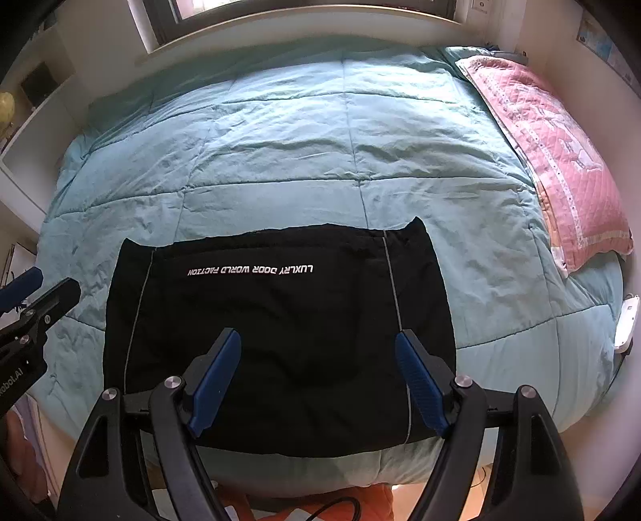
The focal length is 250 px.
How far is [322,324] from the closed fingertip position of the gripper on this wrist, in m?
0.159

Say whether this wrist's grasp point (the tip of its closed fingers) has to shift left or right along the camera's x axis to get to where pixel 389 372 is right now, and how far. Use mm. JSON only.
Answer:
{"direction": "right", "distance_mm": 83}

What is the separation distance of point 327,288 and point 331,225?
10.3 cm

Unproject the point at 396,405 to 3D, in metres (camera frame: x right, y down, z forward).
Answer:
(0.091, 0.157, 0.244)

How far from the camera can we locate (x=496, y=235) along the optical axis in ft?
1.210

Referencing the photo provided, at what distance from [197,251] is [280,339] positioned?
0.176 m

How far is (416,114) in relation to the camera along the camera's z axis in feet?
1.647

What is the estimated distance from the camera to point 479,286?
0.336 metres

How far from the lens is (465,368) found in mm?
288

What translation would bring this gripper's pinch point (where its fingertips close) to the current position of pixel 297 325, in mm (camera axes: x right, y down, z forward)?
(-24, 29, 155)

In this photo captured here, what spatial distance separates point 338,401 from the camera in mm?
261

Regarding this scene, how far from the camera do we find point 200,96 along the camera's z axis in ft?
1.916

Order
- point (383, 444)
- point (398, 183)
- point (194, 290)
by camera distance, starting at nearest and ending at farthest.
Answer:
point (383, 444) < point (194, 290) < point (398, 183)

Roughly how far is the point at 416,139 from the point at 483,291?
35.6cm

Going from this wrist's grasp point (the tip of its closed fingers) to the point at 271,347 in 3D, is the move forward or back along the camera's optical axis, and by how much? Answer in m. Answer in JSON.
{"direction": "forward", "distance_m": 0.151}

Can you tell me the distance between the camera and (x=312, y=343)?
281 mm

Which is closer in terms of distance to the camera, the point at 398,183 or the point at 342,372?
the point at 342,372

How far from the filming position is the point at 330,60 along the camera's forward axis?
0.599 meters

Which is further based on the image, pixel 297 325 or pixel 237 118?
pixel 237 118

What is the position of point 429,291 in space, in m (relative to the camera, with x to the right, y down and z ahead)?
(0.140, 0.028, 0.287)

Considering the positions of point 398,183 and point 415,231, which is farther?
point 398,183

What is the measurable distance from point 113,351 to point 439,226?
57.2 cm

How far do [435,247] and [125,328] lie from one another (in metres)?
0.511

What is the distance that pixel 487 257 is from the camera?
1.162 feet

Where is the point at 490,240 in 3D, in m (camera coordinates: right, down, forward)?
(0.314, -0.052, 0.367)

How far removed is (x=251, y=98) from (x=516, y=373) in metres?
0.874

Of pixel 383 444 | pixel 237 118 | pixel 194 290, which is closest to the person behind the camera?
pixel 383 444
